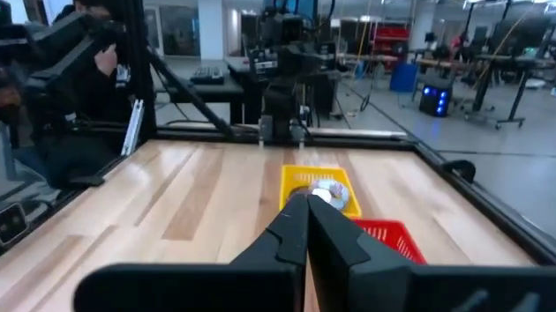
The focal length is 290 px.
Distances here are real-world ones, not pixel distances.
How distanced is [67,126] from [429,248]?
2.933ft

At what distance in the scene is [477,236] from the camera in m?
0.449

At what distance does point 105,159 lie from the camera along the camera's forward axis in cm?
75.4

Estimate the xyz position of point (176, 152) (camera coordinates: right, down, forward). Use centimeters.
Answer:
(-25.0, -1.0, 70.6)

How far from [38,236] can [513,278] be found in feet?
1.734

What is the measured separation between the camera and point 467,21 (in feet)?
14.511

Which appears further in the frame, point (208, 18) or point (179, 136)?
point (208, 18)

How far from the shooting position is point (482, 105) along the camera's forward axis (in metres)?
4.924

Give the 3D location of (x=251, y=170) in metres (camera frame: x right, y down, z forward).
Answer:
(-0.059, 0.032, 0.631)

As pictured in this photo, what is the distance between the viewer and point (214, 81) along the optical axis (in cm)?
120.9

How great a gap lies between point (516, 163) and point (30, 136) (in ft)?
12.928

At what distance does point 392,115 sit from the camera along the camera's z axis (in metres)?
4.650

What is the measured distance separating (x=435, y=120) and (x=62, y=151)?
16.001 feet

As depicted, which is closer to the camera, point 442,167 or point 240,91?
point 442,167

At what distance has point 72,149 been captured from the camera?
2.544 ft

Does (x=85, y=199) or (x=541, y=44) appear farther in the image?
(x=541, y=44)

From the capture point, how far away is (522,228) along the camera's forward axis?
44.7cm

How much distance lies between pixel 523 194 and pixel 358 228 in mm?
3117

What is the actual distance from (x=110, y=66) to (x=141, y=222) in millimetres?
551

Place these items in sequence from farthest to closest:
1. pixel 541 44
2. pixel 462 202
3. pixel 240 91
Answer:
pixel 541 44, pixel 240 91, pixel 462 202

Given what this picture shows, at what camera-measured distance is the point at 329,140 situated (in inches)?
31.50

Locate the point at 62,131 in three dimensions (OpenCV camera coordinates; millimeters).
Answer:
(-586, -66, 775)

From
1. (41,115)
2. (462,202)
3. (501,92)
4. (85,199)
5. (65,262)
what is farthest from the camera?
(501,92)
